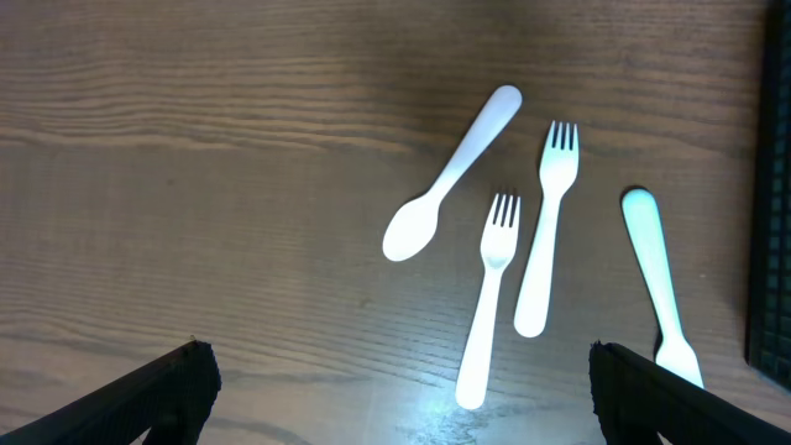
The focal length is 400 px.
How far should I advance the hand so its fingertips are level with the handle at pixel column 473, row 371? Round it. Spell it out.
Fifteen centimetres
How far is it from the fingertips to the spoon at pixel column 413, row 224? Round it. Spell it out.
Twenty-two centimetres
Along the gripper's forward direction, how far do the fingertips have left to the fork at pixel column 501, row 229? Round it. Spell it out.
Twenty centimetres
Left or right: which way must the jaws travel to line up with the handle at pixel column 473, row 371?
Right
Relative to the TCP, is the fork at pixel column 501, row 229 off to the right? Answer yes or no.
Yes
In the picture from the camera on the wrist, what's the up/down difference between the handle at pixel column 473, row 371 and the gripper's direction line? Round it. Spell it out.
Sixteen centimetres down
